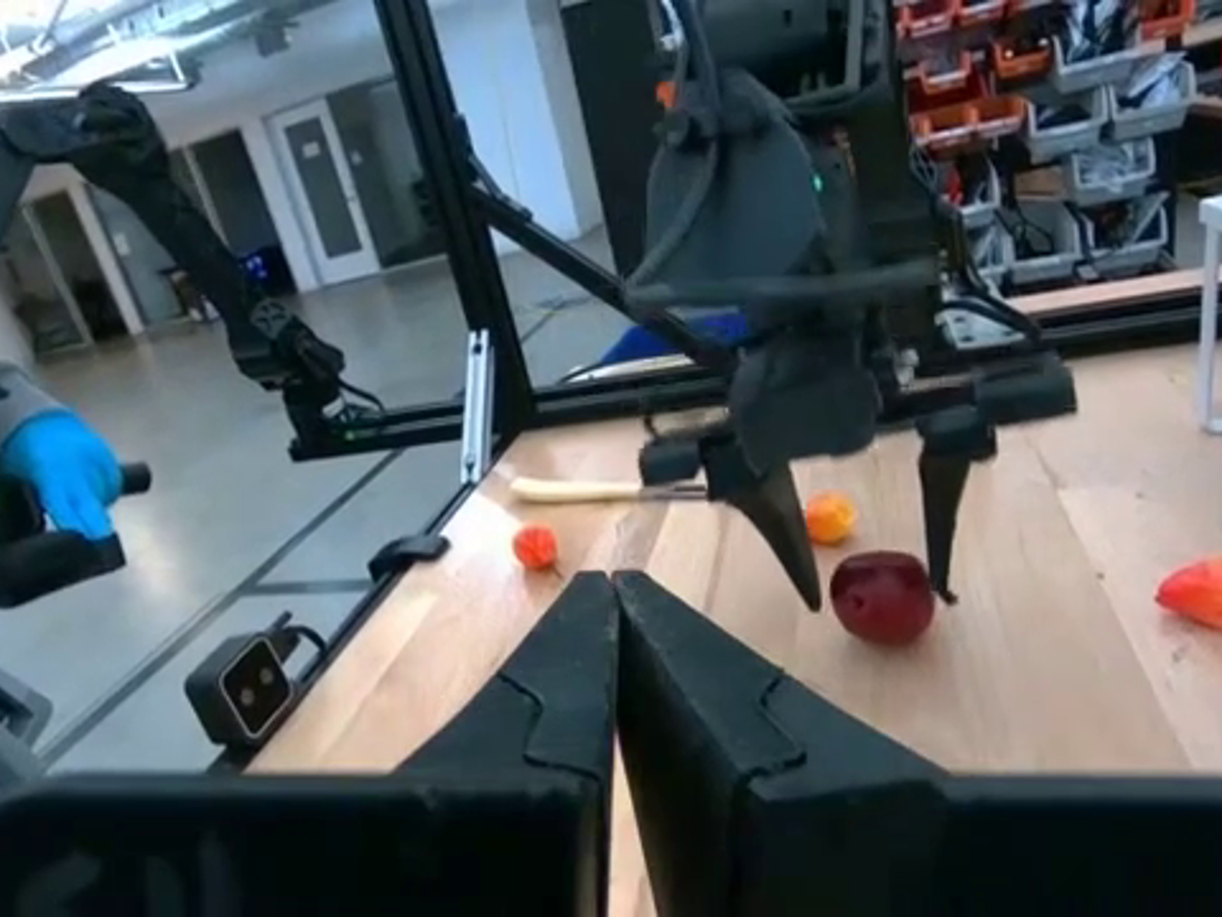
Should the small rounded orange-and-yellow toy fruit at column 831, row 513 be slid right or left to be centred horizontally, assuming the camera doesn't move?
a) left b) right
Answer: a) left
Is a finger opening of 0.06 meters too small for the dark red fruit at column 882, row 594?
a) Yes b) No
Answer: b) No
